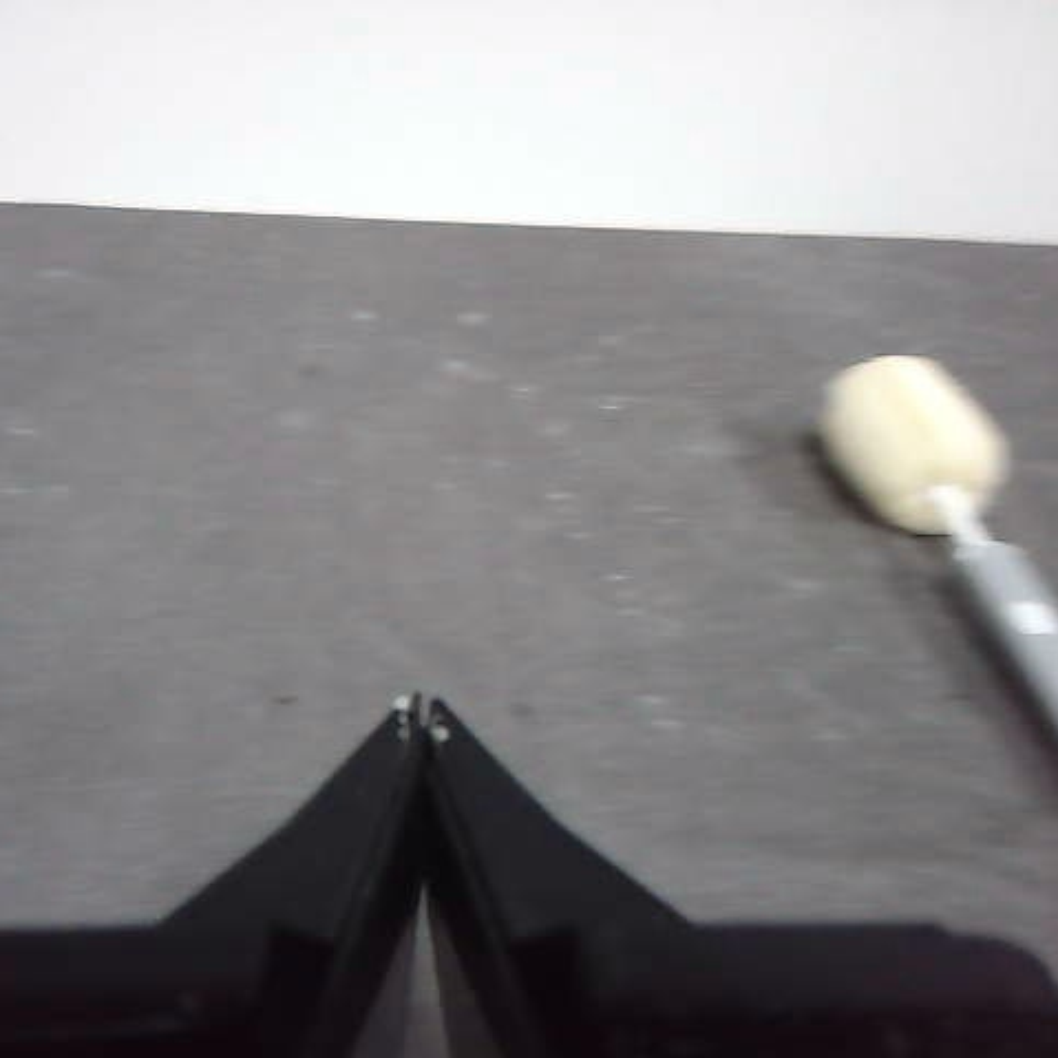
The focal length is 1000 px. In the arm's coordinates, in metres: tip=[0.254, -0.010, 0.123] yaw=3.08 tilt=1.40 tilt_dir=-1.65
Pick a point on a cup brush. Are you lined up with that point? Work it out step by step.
Cup brush: at (968, 506)
Spot straight below the gripper: below the picture
Offset right in the picture ≈ 0.220 m
Offset up in the picture ≈ 0.241 m
Picture right, in the arm's axes = (cos(yaw), sin(yaw)) = (cos(3.08), sin(3.08)) = (-0.998, 0.062)
Picture up, in the arm's axes = (-sin(yaw), cos(yaw)) = (-0.062, -0.998)
Move = offset right * picture right + offset up * picture up = 0.220 * (-0.998, 0.062) + 0.241 * (-0.062, -0.998) = (-0.235, -0.227) m
Target = tip + move = (0.254, -0.010) + (-0.235, -0.227) = (0.019, -0.237) m
Length of the move = sqrt((-0.235)^2 + (-0.227)^2) = 0.327 m
Lined up (within 0.02 m)? 0.327 >= 0.02, so no
